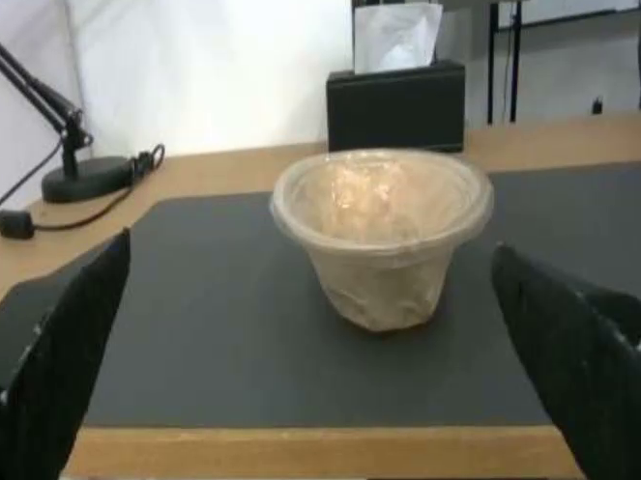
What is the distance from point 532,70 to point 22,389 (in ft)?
10.081

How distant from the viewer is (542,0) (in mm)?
2609

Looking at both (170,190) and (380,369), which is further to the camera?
(170,190)

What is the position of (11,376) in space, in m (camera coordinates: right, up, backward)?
(-0.051, -0.017, -0.072)

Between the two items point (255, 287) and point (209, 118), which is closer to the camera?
point (255, 287)

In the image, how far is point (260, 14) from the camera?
829mm

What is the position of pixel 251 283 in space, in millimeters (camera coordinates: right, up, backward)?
(-61, -29, -409)

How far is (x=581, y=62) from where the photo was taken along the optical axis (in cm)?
276.1

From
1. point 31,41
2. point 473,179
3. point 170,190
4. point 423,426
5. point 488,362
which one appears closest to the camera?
point 423,426

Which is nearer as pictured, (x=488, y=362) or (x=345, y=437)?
(x=345, y=437)

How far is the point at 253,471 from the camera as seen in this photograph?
0.266 meters

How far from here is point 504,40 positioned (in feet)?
8.733

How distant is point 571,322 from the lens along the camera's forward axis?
3.89 inches

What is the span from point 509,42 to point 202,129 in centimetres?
225.8

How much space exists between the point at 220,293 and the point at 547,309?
32.1 cm

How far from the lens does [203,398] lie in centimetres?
28.8

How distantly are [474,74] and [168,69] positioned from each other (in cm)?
230.9

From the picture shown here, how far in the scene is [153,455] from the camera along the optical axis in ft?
0.882

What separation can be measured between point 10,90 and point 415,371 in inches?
35.21

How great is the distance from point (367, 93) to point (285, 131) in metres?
0.224

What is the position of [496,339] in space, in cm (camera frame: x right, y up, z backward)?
(11.2, -4.8, -31.2)

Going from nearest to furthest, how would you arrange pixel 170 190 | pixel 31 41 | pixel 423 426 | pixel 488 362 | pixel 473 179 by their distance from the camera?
pixel 423 426 → pixel 488 362 → pixel 473 179 → pixel 170 190 → pixel 31 41

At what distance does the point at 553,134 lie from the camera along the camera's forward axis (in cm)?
71.6
